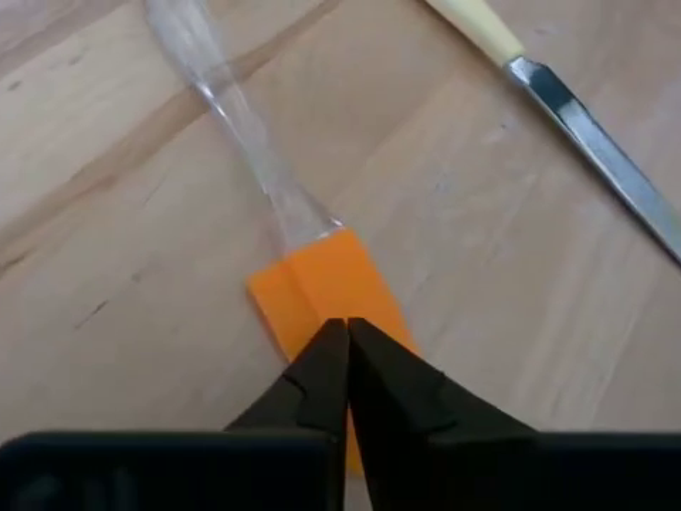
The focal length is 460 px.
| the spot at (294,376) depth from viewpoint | 7.4 centimetres |
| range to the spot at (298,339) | 10.5 centimetres |
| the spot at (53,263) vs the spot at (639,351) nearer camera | The spot at (53,263) |
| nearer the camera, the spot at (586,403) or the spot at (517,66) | The spot at (586,403) |
